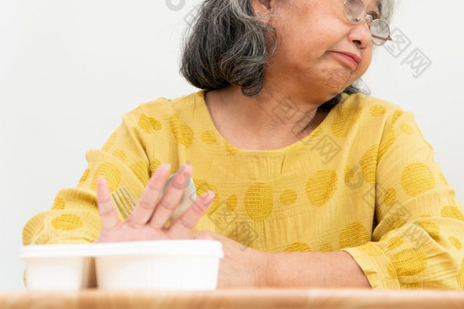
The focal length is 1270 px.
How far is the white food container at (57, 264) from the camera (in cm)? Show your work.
Edge pixels: (25, 268), (94, 267)
True size ≈ 5.8 cm
Size in pixels = √((94 - 25)² + (268 - 267)²) = 69 px
Distance from the camera = focal length · true size / size in pixels = 1270 · 5.8 / 69 = 106.8 cm
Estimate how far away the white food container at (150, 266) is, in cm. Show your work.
Edge pixels: (94, 265), (219, 265)
True size ≈ 10.3 cm
Size in pixels = 219 - 94 = 125 px
Distance from the camera = focal length · true size / size in pixels = 1270 · 10.3 / 125 = 104.6 cm
